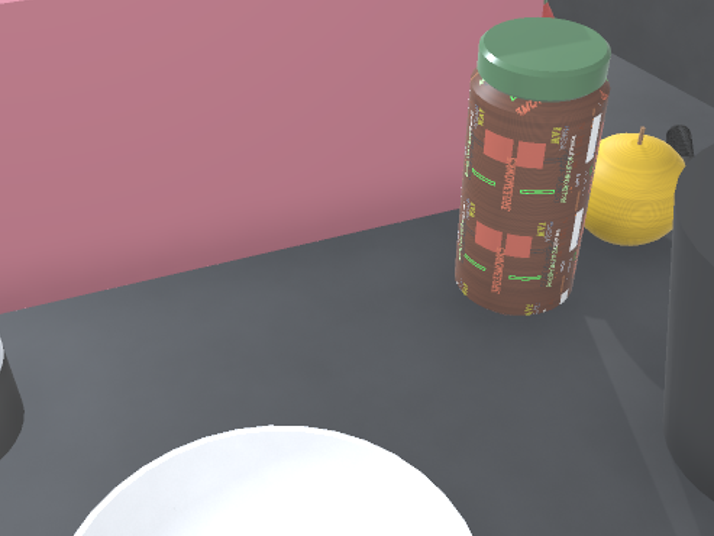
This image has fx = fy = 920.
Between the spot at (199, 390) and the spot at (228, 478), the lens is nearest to the spot at (228, 478).
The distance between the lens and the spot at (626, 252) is 535 mm.
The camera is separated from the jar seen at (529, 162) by 425 mm.
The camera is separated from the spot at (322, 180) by 520 mm.
